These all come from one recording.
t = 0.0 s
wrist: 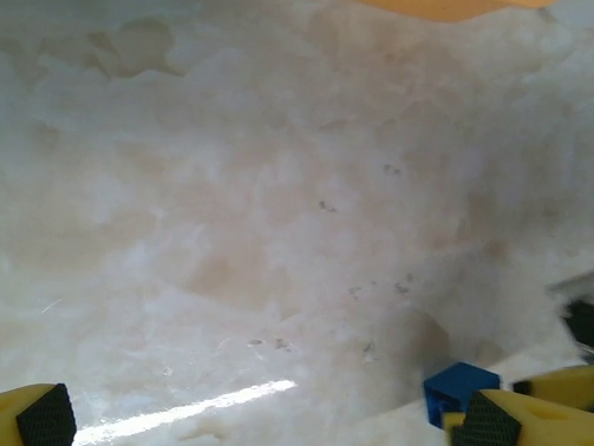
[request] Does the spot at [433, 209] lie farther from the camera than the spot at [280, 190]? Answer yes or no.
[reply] Yes
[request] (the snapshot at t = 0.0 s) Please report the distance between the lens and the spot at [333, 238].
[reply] 273 mm
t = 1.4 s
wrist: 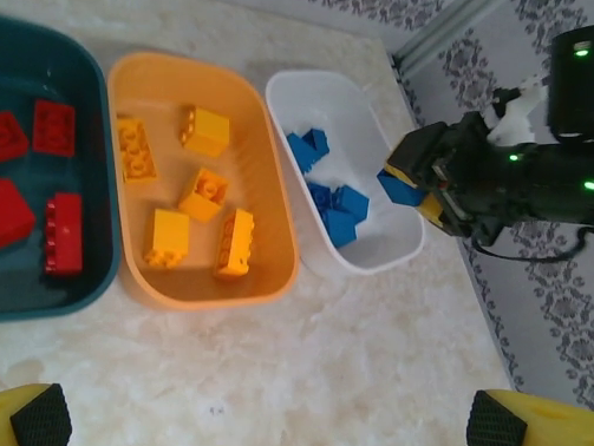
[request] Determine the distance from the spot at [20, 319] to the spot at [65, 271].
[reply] 66 mm
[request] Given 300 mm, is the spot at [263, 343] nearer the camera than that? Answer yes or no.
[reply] No
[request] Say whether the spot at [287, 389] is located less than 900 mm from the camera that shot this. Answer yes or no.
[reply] Yes
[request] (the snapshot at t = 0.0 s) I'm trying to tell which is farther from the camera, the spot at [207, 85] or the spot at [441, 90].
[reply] The spot at [441, 90]
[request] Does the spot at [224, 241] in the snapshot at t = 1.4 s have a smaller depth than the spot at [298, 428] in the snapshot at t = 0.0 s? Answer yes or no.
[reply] No
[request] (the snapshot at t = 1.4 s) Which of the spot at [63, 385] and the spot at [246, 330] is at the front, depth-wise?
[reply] The spot at [63, 385]
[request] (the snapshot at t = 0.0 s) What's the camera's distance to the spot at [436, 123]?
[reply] 312 mm
